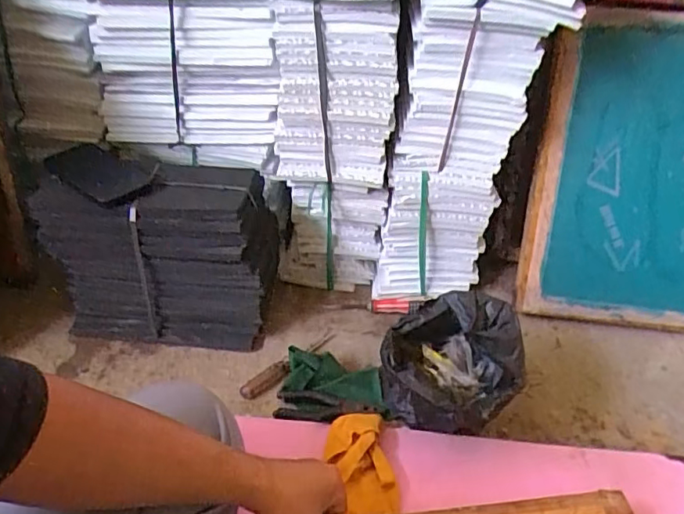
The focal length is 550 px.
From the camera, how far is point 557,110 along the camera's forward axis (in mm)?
817

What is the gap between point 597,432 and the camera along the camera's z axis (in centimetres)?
74.2

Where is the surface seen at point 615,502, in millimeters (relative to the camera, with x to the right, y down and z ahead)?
(305, 273, 610)

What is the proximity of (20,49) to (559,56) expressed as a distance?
2.523ft

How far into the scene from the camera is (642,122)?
2.561 ft

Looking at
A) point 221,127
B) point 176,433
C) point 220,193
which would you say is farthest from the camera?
point 221,127

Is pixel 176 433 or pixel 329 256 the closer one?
pixel 176 433

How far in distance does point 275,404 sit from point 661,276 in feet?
2.012

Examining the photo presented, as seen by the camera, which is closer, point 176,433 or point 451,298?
point 176,433

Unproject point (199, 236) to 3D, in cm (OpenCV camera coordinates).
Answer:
(-18.8, -2.7, 72.4)

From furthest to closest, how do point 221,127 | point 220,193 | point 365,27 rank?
point 221,127 → point 220,193 → point 365,27

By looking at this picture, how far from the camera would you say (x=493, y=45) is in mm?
665

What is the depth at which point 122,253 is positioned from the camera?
2.468 feet

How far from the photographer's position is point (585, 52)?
75.7cm

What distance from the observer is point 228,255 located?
73.7 cm

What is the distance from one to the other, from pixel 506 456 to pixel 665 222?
43.0cm

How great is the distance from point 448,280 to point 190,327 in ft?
1.369

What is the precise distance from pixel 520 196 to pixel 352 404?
0.457 metres

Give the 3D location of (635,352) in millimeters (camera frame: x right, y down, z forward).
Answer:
(446, 145, 833)

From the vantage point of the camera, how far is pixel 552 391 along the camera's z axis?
78.5 centimetres

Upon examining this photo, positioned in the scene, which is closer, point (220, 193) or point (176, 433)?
point (176, 433)

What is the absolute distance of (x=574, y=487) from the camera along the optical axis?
633 mm

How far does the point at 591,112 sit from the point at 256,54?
482 millimetres
